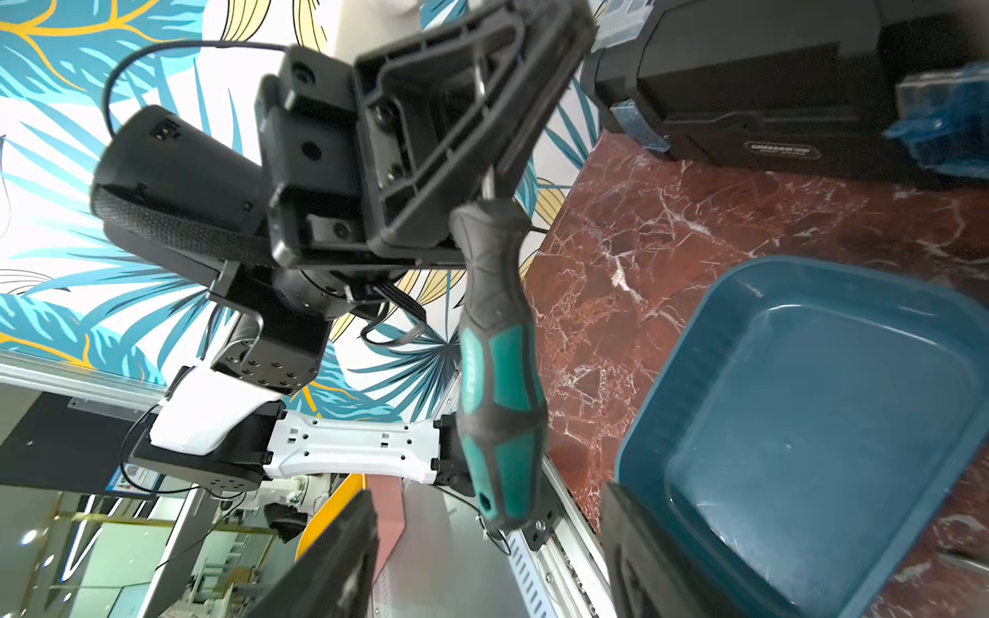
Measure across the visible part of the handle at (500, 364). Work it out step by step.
True span ≈ 2.3 cm
Endpoints: (460, 366), (536, 363)
Span in the image = sqrt((536 - 460)^2 + (366 - 363)^2) = 76 px
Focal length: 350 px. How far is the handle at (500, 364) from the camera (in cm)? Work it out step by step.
Distance from the camera = focal length * true span / span in the image = 350 * 2.3 / 76 = 10.6 cm
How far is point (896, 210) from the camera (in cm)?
27.4
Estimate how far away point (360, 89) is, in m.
0.120
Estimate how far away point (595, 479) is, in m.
0.417
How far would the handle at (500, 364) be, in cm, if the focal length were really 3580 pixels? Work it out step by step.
Distance from the camera = focal length * true span / span in the image = 3580 * 2.3 / 76 = 108.3 cm
